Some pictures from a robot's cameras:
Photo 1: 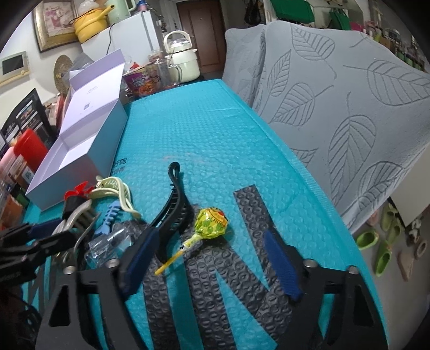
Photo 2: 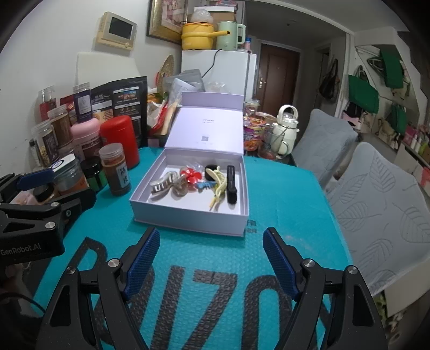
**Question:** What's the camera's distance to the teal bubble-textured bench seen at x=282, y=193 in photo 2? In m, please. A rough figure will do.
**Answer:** 0.41 meters

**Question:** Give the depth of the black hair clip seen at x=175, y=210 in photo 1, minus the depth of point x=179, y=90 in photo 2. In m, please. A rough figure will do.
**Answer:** -0.46 meters

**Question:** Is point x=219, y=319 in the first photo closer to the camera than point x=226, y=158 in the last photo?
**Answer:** yes

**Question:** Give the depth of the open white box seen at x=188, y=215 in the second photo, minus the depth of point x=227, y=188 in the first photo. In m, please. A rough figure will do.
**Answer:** 0.11 meters

